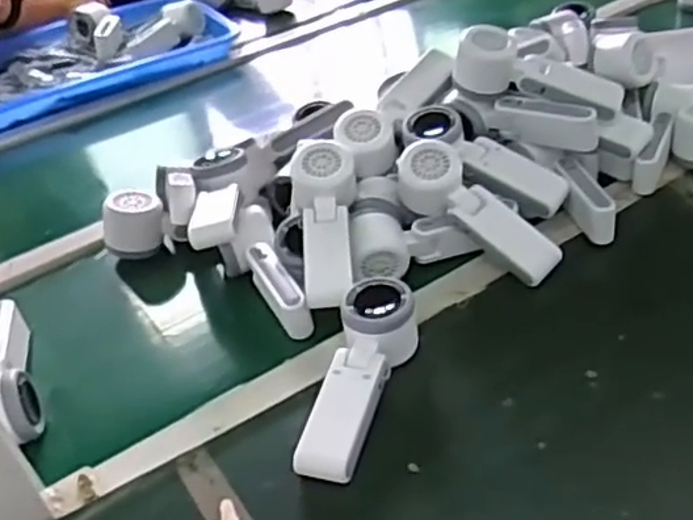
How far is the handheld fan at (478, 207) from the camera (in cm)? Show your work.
Edge pixels: (403, 151), (540, 283)
Actual span ≈ 17.3 cm
Span in the image = √((540 - 403)² + (283 - 151)²) = 190 px
Focal length ≈ 790 px
Distance = focal length · actual span / span in the image = 790 · 17.3 / 190 = 71.9 cm
